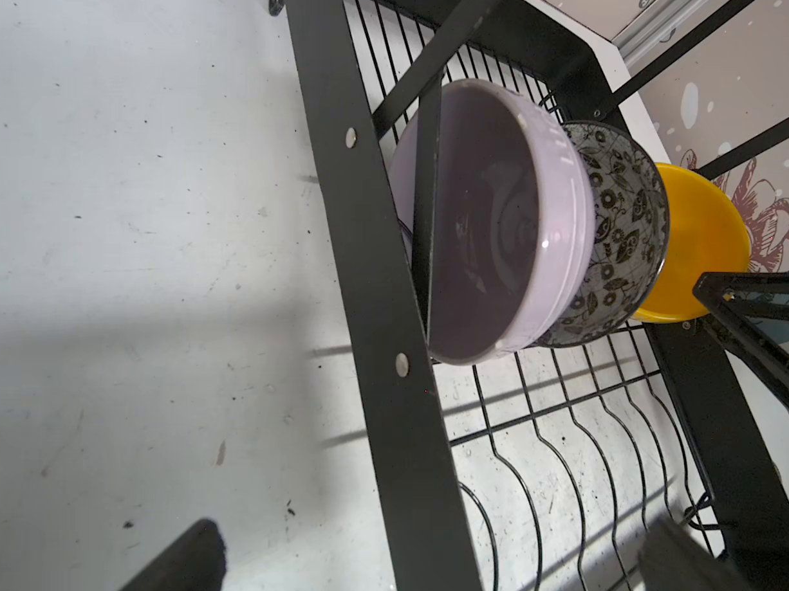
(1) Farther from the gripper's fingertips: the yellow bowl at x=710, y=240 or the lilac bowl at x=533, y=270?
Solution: the yellow bowl
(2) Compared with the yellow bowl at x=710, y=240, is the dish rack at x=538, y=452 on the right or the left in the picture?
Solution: left
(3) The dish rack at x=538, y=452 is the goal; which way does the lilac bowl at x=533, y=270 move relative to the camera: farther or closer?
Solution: farther
